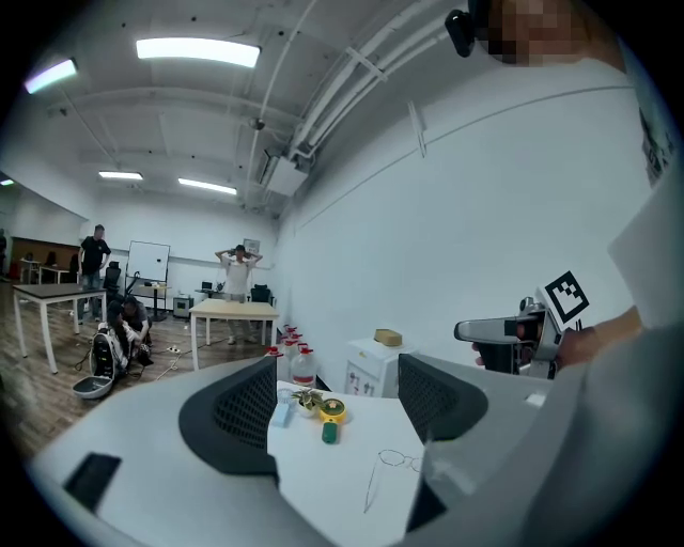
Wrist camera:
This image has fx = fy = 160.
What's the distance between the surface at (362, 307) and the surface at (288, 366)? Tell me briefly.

About 0.99 m apart.

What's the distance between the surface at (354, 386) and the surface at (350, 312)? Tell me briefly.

About 0.68 m apart.

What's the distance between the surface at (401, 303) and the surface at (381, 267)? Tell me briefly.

About 0.32 m apart.

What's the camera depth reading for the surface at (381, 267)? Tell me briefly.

Estimated at 1.18 m.

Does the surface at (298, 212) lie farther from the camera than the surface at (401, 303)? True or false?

true

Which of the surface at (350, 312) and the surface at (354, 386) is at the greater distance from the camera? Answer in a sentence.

That's the surface at (350, 312).

